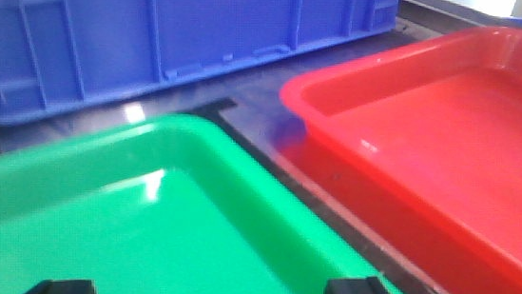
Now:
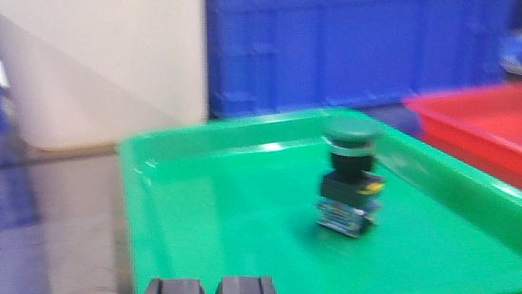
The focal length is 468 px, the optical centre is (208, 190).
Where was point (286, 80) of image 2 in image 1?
[95, 52]
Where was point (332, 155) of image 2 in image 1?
out of view
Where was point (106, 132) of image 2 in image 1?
out of view
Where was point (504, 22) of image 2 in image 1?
out of view
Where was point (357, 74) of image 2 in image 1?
[211, 32]
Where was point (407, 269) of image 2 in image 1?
out of view
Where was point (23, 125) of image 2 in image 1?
out of view
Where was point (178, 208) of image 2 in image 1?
out of view
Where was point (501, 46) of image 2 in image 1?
out of view
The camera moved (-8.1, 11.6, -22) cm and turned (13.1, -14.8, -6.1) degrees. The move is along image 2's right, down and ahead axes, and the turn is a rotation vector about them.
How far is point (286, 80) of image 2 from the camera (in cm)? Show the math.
Same point in image 1: (95, 52)
Lens distortion: small
Corrected for the turn = (95, 52) rotated by (-13.1, 14.8, 6.1) degrees = (229, 161)
Shift in y = 161 - 80 = 81 px
Pixels from centre = 161 - 190 = -29 px
Depth = (focal length × move down - pixels from centre × move ahead) / shift = (468 × 11.6 - (-29) × (-22)) / 81 = (5428.8 - 638) / 81 = 4790.8 / 81 = 59.1 cm
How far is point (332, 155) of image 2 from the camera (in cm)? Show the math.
Same point in image 1: out of view, so can't triangulate
Estimated depth ≈ 31.7 cm
